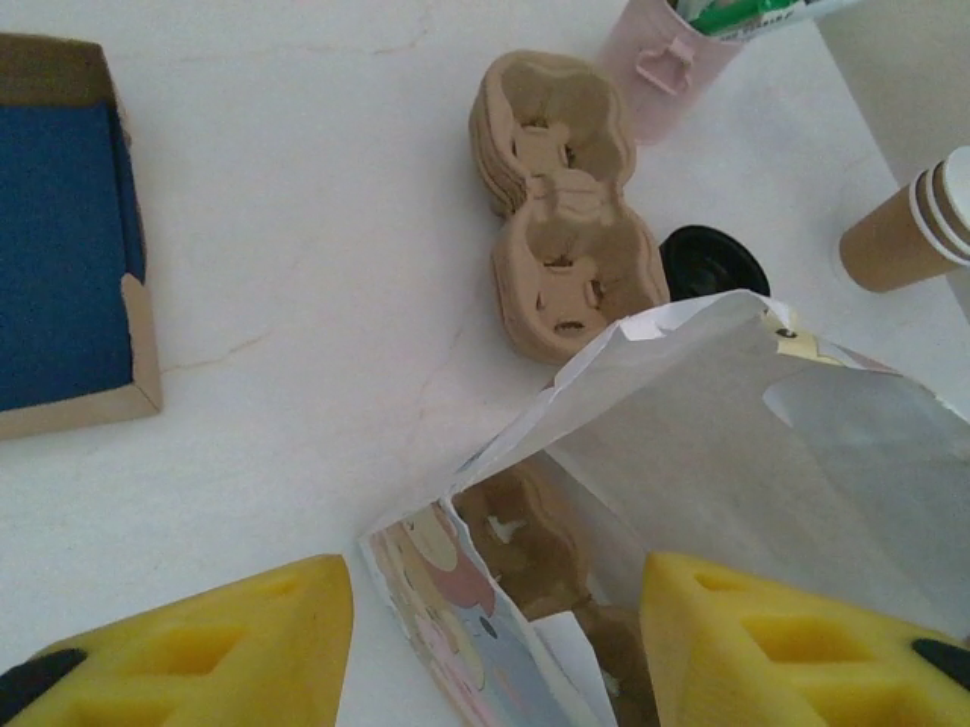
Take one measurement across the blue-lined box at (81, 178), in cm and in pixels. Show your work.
True size ≈ 21.6 cm
Edge pixels: (81, 43), (81, 426)
Apparent size = 426 - 43 = 383 px
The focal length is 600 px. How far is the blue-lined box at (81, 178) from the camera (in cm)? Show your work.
Distance = focal length × true size / apparent size = 600 × 21.6 / 383 = 33.8 cm
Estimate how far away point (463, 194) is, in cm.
44.4
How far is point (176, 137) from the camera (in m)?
0.391
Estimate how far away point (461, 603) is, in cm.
14.1
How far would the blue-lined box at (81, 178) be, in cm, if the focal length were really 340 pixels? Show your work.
Distance = focal length × true size / apparent size = 340 × 21.6 / 383 = 19.2 cm
